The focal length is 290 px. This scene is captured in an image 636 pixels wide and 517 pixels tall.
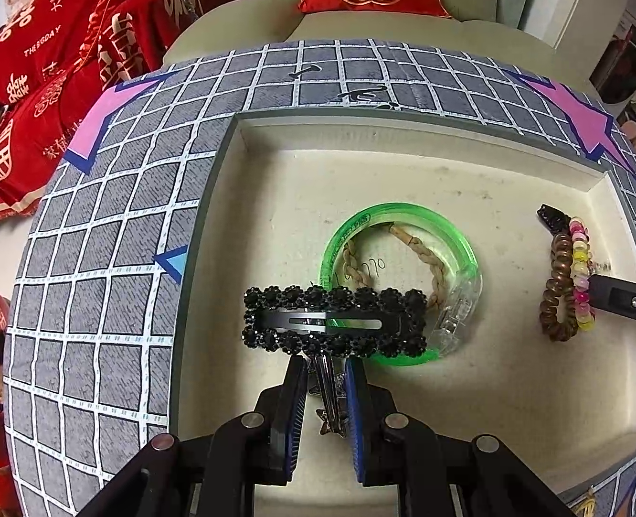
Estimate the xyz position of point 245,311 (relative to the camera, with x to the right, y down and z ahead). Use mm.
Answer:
(-36, 26, 140)

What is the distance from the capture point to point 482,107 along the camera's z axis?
0.704 ft

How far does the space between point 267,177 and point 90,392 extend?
0.174 m

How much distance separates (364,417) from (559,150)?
0.221m

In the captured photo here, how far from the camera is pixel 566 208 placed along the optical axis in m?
0.167

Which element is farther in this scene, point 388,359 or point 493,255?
point 493,255

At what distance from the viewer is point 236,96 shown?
0.733ft

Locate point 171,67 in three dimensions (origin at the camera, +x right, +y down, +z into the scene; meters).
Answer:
(-0.179, -0.239, 0.273)

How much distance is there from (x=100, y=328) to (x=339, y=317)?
14.8 cm

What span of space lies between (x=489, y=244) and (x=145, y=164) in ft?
0.819

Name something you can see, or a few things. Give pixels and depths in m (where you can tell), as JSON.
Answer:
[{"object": "green bangle", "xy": [401, 230]}, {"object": "silver star clip", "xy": [330, 416], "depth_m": 0.115}, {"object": "pale sofa", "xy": [238, 24]}, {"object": "black beaded hair clip", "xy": [336, 320], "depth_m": 0.119}, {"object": "cream tray", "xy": [499, 392], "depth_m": 0.118}]

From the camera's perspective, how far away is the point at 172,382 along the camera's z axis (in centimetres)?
9.7

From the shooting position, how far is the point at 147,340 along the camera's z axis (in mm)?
139

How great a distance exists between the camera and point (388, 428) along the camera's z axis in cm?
6.7

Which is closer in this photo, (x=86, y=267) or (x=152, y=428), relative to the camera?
(x=152, y=428)

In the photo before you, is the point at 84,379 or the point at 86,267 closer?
the point at 84,379

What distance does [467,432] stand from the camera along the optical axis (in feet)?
0.363

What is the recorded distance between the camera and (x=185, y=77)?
0.840ft
